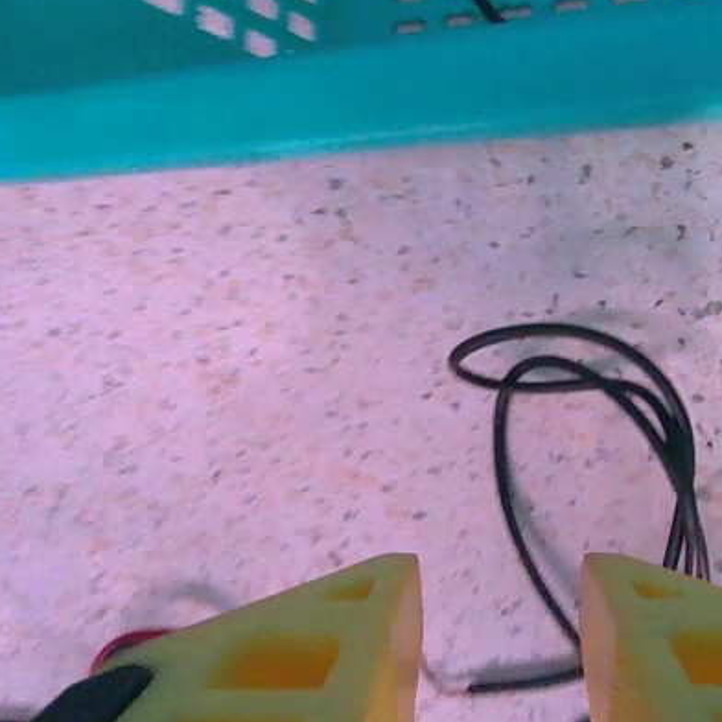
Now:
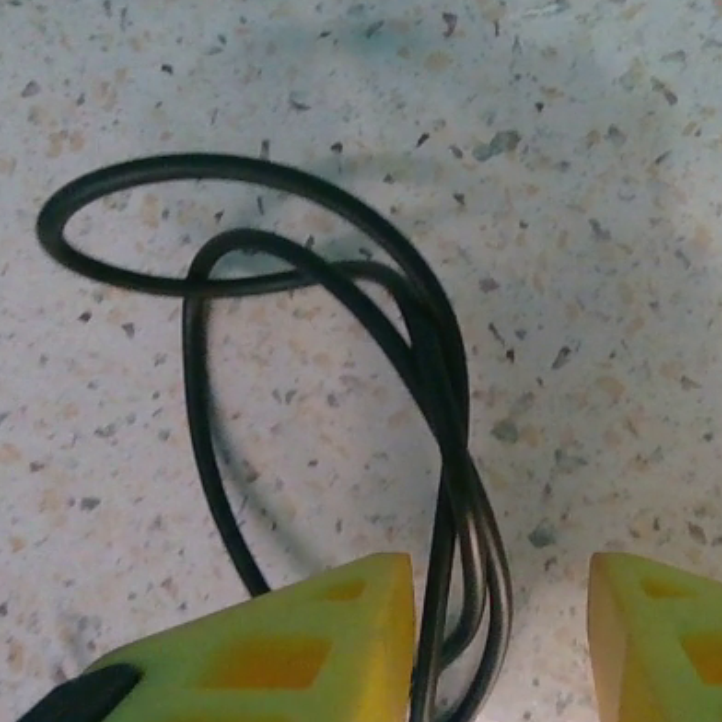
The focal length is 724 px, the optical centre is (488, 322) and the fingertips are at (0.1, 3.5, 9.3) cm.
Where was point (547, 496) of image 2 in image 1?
out of view
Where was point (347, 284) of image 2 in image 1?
[610, 393]
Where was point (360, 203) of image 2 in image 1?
[616, 339]
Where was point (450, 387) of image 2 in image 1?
[685, 453]
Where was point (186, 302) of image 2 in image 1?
[500, 394]
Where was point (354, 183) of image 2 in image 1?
[612, 327]
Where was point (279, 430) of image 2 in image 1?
[550, 479]
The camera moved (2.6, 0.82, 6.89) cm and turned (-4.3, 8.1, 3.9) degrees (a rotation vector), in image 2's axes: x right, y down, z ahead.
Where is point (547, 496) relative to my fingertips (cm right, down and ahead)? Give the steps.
Match in image 1: out of view, so can't triangulate
Estimated depth ≈ 11.2 cm
Right of the camera = (x - centre x) · depth / focal length = (547 - 488) · 11.2 / 724 = 0.9 cm
Down from the camera = (y - centre y) · depth / focal length = (496 - 322) · 11.2 / 724 = 2.7 cm
Offset = (right, down, depth) - fingertips = (0.9, 2.7, 11.2) - (0.1, 3.5, 9.3) = (0.8, -0.8, 1.9) cm
Would closing now pinch that exact spot? no
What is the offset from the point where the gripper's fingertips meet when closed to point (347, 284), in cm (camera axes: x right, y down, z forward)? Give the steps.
Match in image 1: (610, 393)
Lens distortion: small
With the camera's turn undone = (610, 393) rotated by (4.3, -8.1, -3.9) degrees = (509, 333)
Shift in x = 509 - 347 = 162 px
Pixels from centre = 509 - 488 = 21 px
Depth = (focal length · move right - pixels from centre · move ahead) / shift = (724 · 2.6 - 21 · 6.89) / 162 = (1882.4 - 144.69) / 162 = 1737.71 / 162 = 10.7 cm
Right of the camera = (x - centre x) · depth / focal length = (347 - 488) · 10.7 / 724 = -2.1 cm
Down from the camera = (y - centre y) · depth / focal length = (284 - 322) · 10.7 / 724 = -0.6 cm
Offset = (right, down, depth) - fingertips = (-2.1, -0.6, 10.7) - (0.1, 3.5, 9.3) = (-2.2, -4.1, 1.4) cm
Would closing now pinch that exact spot? no
